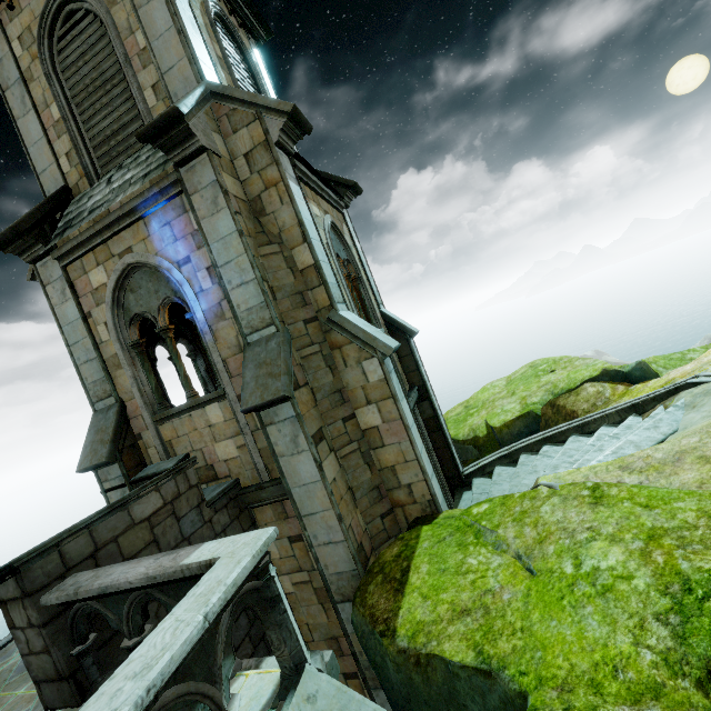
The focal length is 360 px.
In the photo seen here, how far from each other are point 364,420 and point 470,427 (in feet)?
22.3

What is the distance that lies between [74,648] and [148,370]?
4761mm

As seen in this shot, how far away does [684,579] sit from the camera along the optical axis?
3.10 metres

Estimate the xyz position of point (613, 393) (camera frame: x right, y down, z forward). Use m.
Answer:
(6.82, 1.01, 9.38)

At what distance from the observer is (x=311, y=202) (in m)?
7.99

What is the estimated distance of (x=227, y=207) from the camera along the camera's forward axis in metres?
6.31

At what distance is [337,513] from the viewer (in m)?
5.95

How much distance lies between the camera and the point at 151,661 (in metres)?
2.06

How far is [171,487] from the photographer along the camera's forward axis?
565 cm

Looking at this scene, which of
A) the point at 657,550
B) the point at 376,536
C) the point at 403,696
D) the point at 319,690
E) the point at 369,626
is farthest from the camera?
the point at 376,536

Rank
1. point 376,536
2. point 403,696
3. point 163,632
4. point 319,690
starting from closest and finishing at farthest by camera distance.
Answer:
point 163,632 < point 319,690 < point 403,696 < point 376,536

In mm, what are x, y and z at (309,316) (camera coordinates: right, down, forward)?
(-891, -762, 6867)

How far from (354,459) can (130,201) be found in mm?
6442

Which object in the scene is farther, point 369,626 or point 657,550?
point 369,626

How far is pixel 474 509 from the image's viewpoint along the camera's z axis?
18.4 ft

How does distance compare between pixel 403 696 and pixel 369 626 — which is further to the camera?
pixel 369 626

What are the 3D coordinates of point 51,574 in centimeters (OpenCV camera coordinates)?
(-336, 243, 393)

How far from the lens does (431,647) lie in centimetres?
416

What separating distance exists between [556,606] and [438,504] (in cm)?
315

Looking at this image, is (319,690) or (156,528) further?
(156,528)

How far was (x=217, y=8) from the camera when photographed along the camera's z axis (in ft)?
29.2

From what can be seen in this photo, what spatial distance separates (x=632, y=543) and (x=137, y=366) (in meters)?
8.50

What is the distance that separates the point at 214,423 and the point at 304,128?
614cm
